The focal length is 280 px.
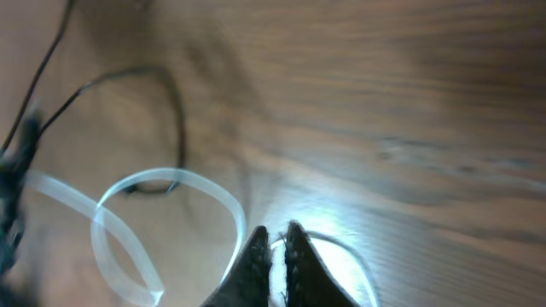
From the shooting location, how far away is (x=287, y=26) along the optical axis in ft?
0.661

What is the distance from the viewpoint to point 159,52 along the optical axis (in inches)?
10.58

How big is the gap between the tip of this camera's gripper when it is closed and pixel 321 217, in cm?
11.5

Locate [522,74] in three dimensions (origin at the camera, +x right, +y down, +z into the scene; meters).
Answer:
(0.129, -0.040, 0.141)

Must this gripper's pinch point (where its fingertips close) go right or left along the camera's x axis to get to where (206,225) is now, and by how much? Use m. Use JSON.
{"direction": "left", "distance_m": 0.061}

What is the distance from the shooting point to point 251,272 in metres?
0.069

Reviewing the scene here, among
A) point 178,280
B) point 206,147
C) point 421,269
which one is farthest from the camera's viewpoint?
point 178,280

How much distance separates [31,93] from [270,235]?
432 mm

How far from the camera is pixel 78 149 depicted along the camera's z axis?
36.1cm

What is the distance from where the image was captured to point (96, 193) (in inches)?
13.77

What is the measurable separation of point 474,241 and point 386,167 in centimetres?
6.3

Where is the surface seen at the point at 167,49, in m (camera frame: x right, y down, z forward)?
(-0.098, -0.099, 0.263)

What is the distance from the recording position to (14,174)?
471 mm

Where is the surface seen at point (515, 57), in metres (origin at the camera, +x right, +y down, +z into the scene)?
(0.127, -0.049, 0.142)

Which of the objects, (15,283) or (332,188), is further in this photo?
(15,283)

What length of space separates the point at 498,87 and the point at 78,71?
41.6cm

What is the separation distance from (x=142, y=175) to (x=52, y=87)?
0.214 metres

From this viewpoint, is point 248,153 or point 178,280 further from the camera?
point 178,280

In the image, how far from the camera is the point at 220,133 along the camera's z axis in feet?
0.793

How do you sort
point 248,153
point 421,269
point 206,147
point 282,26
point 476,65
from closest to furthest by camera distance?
1. point 476,65
2. point 421,269
3. point 282,26
4. point 248,153
5. point 206,147

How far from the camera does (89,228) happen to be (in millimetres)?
368

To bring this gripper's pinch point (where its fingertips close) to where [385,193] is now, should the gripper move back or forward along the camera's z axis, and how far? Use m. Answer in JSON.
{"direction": "forward", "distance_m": 0.085}

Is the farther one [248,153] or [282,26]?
[248,153]

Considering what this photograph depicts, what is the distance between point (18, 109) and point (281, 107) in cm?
47.2

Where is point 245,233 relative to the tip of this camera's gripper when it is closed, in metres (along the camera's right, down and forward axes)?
(-0.022, 0.035, 0.144)

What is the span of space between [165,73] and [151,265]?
0.689 feet

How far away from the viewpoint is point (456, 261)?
0.535 ft
